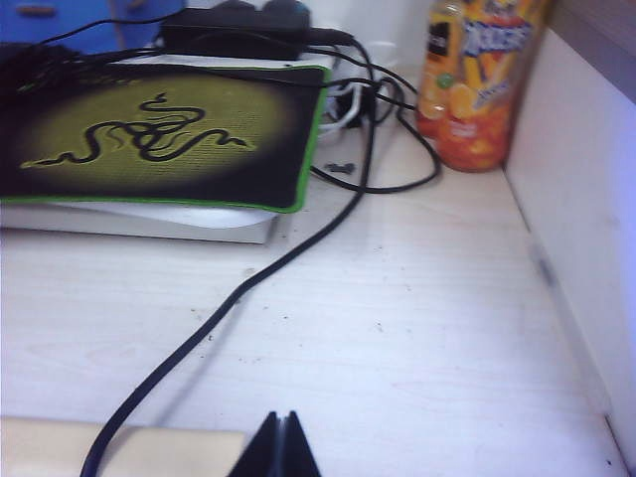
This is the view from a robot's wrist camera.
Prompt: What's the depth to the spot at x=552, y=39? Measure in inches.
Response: 13.6 in

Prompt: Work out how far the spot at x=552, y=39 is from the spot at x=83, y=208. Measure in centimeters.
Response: 36.9 cm

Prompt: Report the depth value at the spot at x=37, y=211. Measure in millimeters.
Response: 329 mm

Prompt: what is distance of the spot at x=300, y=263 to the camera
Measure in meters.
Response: 0.335 m

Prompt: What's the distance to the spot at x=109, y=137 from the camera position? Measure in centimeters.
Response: 34.8 cm

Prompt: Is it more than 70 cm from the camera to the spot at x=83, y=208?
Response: Nope

